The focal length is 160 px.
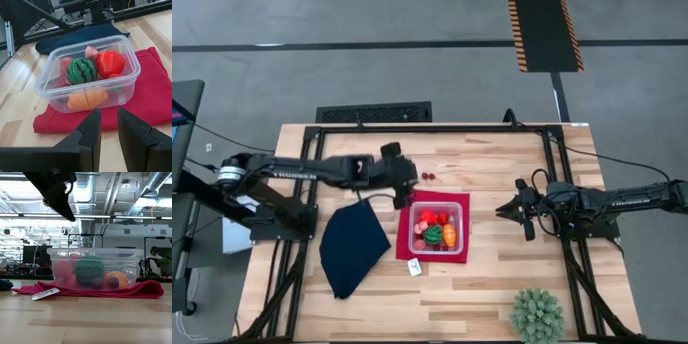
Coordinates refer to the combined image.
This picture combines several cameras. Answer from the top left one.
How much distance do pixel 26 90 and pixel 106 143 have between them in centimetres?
25.7

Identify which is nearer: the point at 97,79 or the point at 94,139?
the point at 94,139

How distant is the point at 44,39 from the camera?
701 mm

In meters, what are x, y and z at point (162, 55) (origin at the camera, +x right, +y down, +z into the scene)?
(0.183, -0.073, 0.365)

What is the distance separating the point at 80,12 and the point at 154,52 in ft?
2.434

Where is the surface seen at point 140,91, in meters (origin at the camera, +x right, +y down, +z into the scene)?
(0.097, 0.010, 0.275)

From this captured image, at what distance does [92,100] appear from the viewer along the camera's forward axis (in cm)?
25.0

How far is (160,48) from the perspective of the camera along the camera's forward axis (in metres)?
0.394

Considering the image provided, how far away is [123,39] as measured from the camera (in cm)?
32.3

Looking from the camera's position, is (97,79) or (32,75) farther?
(32,75)

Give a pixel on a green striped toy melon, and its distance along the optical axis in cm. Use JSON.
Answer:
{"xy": [81, 71], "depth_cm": 29.2}

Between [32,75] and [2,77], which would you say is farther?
[2,77]

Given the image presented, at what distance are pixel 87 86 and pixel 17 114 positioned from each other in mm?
189

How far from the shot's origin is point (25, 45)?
27.57 inches

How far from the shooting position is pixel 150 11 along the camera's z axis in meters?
0.627

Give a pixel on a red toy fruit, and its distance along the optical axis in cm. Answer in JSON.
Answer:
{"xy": [109, 63], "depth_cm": 30.3}

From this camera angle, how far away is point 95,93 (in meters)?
0.240

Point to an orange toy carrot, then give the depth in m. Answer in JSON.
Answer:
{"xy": [86, 99], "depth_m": 0.249}

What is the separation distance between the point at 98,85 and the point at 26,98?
8.49 inches

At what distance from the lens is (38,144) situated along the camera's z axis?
254 mm
